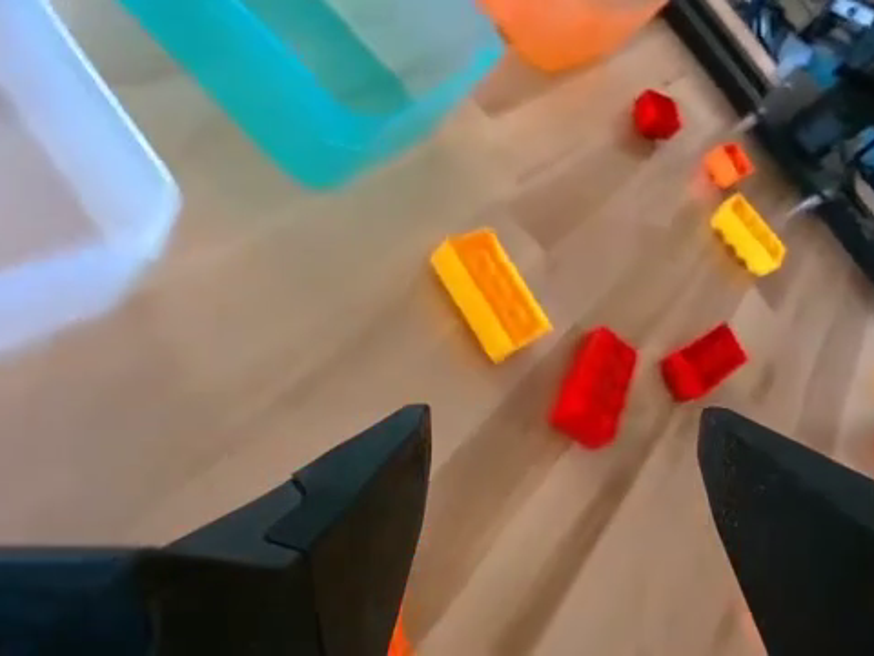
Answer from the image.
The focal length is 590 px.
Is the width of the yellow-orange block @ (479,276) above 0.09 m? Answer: no
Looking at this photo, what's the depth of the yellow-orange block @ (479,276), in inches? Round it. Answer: 12 in
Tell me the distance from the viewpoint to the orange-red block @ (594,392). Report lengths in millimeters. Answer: 317 mm
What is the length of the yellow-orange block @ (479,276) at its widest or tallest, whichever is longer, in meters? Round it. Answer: 0.07 m
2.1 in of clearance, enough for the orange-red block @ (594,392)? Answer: yes
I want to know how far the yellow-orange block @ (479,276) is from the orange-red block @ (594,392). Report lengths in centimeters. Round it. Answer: 9 cm
